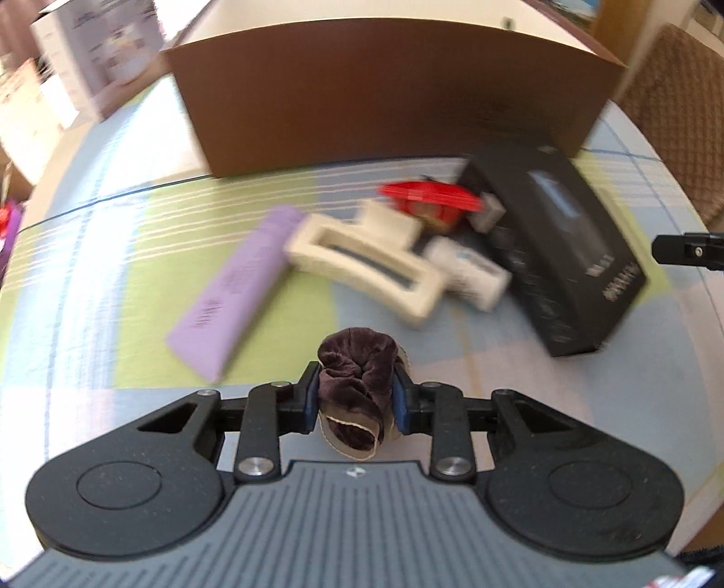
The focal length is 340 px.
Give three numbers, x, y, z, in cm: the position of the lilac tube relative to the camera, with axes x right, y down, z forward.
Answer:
[-6.7, 0.1, 18.1]
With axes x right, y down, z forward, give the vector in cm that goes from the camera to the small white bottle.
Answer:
[6.4, -0.9, 18.0]
